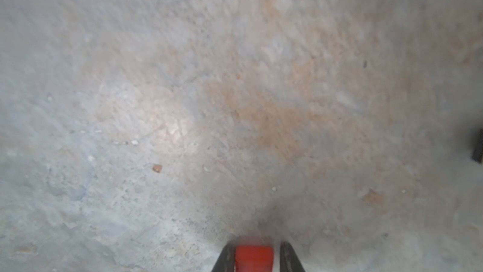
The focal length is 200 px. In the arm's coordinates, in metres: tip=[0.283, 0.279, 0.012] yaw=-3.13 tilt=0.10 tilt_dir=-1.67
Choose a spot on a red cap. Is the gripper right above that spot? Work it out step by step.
Red cap: pixel (253, 265)
Spot straight below the gripper: (258, 252)
Offset right in the image ~ -0.002 m
Offset up in the image ~ 0.000 m
Image right, in the arm's axes = (cos(yaw), sin(yaw)) = (cos(-3.13), sin(-3.13)) = (-1.000, -0.012)
Image up, in the arm's axes = (-sin(yaw), cos(yaw)) = (0.012, -1.000)
Move = offset right * image right + offset up * image up = -0.002 * (-1.000, -0.012) + 0.000 * (0.012, -1.000) = (0.002, 0.000) m
Goal = tip + move = (0.283, 0.279) + (0.002, 0.000) = (0.285, 0.279) m
Length of the move = sqrt(0.002**2 + 0.000**2) = 0.002 m
Lined up (within 0.02 m)? 0.002 < 0.02, so yes
